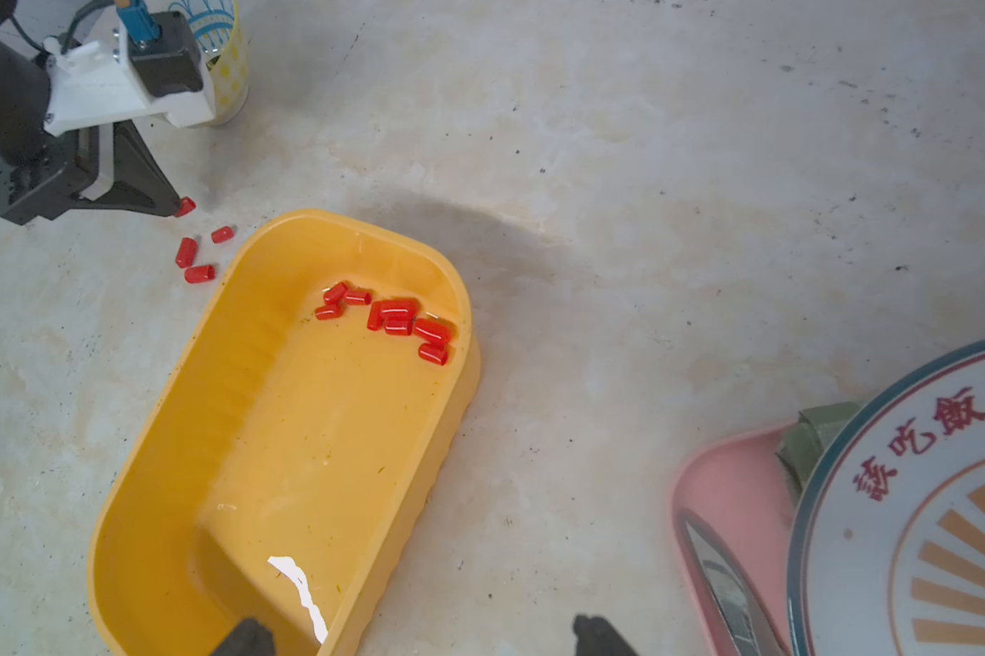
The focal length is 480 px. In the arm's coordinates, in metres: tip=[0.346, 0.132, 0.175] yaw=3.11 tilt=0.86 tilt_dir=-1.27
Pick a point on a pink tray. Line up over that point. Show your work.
Pink tray: pixel (729, 484)
Where the gripper would land: (543, 571)
Offset right in the image: about 0.088 m
Offset up in the image: about 0.038 m
Image right, in the arm's axes = (cos(yaw), sin(yaw)) = (cos(3.11), sin(3.11)) = (-1.000, 0.032)
Image up, in the arm's axes = (-sin(yaw), cos(yaw)) = (-0.032, -1.000)
Move = offset right * image right + offset up * image up = 0.088 * (-1.000, 0.032) + 0.038 * (-0.032, -1.000) = (-0.089, -0.035) m
New position = tip + move = (0.346, 0.132) + (-0.089, -0.035) = (0.257, 0.097) m
Distance to move = sqrt((-0.089)^2 + (-0.035)^2) = 0.096 m
Lined up before moving (within 0.02 m)? 0.096 >= 0.02, so no
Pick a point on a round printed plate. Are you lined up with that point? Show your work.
Round printed plate: pixel (952, 554)
Where the gripper would land: (543, 571)
Offset right in the image: about 0.153 m
Offset up in the image: about 0.011 m
Image right, in the arm's axes = (cos(yaw), sin(yaw)) = (cos(3.11), sin(3.11)) = (-1.000, 0.032)
Image up, in the arm's axes = (-sin(yaw), cos(yaw)) = (-0.032, -1.000)
Move = offset right * image right + offset up * image up = 0.153 * (-1.000, 0.032) + 0.011 * (-0.032, -1.000) = (-0.153, -0.006) m
New position = tip + move = (0.346, 0.132) + (-0.153, -0.006) = (0.193, 0.126) m
Distance to move = sqrt((-0.153)^2 + (-0.006)^2) = 0.153 m
Lined up (within 0.02 m)? 0.153 >= 0.02, so no
